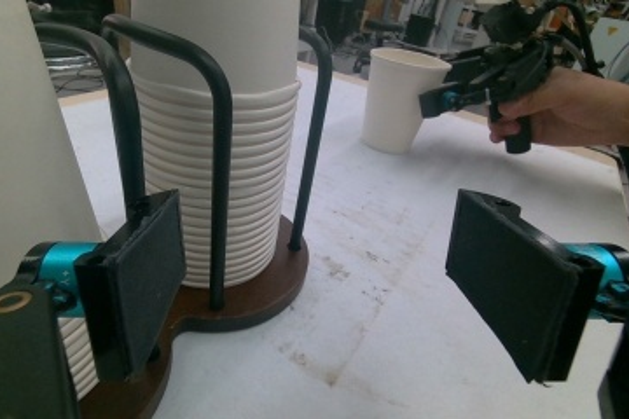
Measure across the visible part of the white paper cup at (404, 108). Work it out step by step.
Real size ≈ 10.6 cm
Edge pixels: (400, 152), (411, 51)
Size in pixels = √((411 − 400)² + (152 − 51)²) = 102 px
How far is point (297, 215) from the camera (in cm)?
21.9
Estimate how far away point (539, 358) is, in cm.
7.2
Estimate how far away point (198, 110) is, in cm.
14.0
